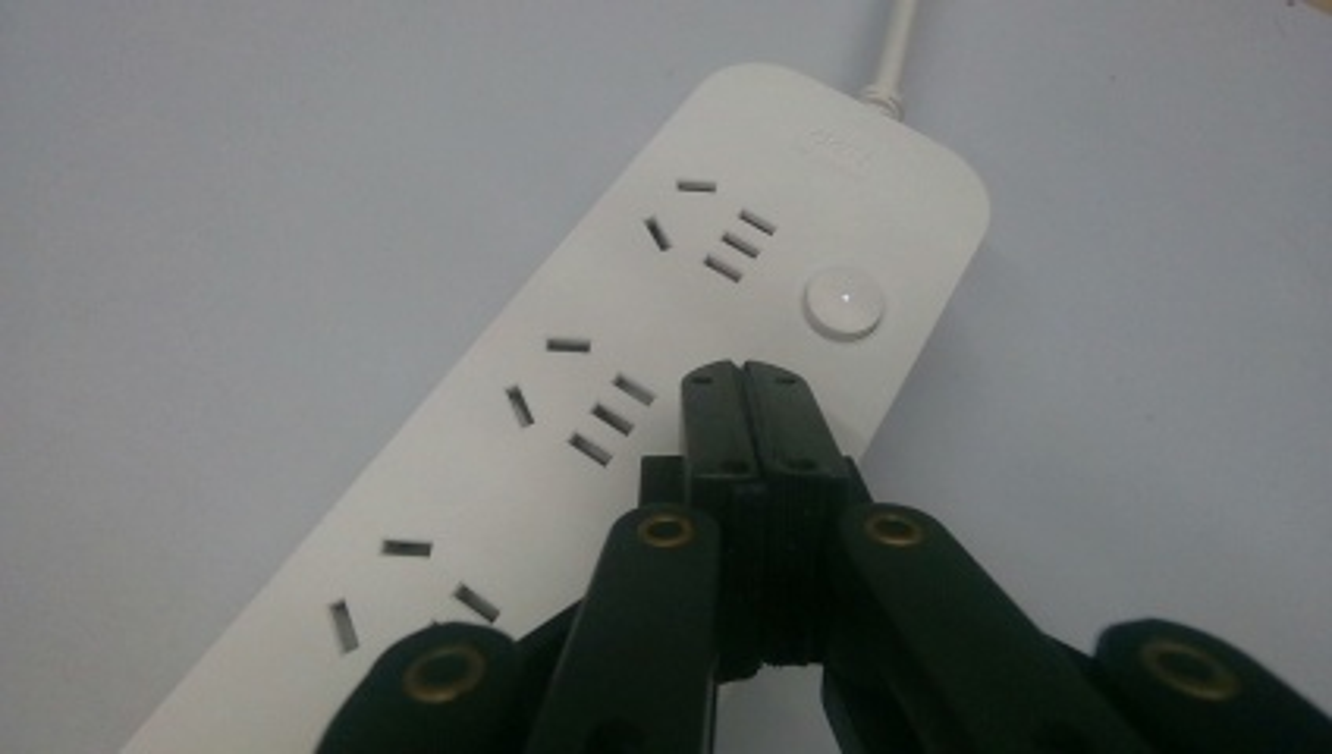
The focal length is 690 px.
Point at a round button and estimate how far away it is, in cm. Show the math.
Position in the image: (843, 296)
Endpoints: (805, 304), (884, 304)
Size in the image = 884 - 805 = 79 px
Real size ~ 1.4 cm
Distance from the camera = focal length * real size / size in the image = 690 * 1.4 / 79 = 12.2 cm
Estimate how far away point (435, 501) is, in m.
0.107
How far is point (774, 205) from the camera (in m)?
0.131
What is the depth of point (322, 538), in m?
0.104
